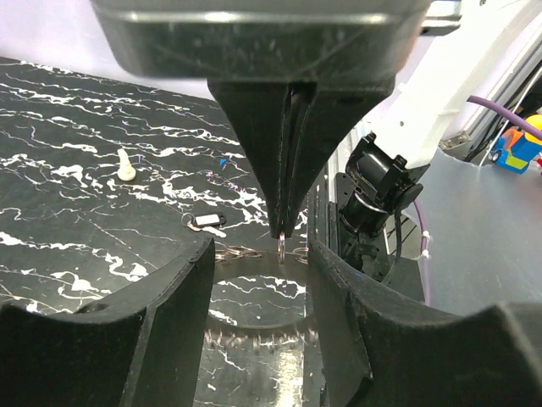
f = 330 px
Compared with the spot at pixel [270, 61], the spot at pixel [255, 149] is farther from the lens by 48 mm.
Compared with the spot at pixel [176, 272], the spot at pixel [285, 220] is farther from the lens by 73 mm.
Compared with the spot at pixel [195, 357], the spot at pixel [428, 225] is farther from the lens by 415 mm.
